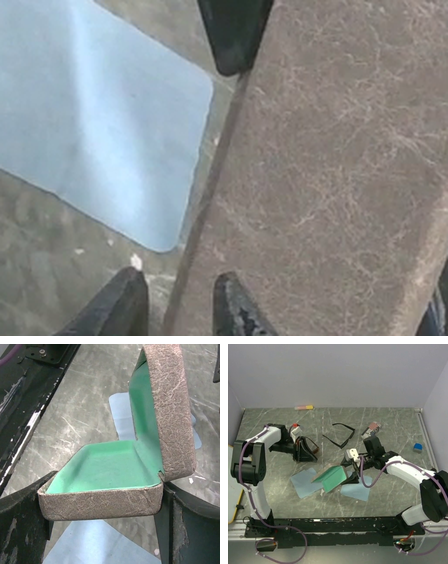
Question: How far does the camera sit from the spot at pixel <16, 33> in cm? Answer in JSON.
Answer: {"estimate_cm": 37.2}

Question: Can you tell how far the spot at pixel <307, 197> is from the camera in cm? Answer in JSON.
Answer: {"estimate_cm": 19.5}

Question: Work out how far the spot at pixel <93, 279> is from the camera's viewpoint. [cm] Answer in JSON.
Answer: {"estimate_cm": 32.5}

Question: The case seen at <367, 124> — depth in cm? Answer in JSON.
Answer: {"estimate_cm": 18.5}

